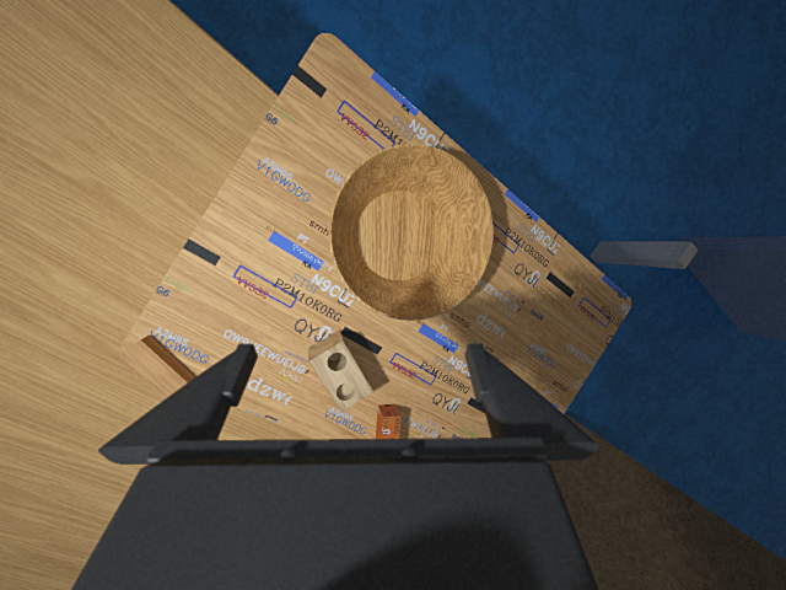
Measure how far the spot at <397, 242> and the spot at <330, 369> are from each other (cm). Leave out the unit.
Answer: 15.5
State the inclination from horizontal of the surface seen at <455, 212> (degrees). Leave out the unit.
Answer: 60
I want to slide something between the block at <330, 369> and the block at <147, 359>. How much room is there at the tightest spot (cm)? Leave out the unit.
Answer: 11.4
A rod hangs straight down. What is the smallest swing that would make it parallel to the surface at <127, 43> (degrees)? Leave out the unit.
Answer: 90
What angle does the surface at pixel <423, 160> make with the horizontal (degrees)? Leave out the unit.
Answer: 60
